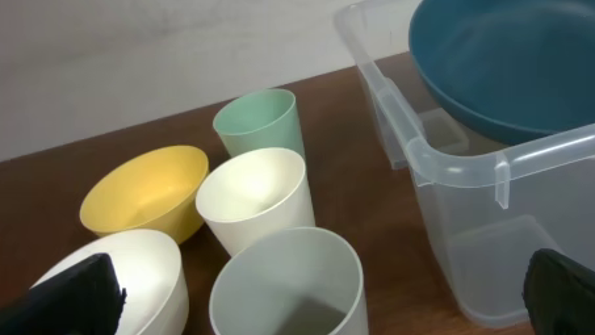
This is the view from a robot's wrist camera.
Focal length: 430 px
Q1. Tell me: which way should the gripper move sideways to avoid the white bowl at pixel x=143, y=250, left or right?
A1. right

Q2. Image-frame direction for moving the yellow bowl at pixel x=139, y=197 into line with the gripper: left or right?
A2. right

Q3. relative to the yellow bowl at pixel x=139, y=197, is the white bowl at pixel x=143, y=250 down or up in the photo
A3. down

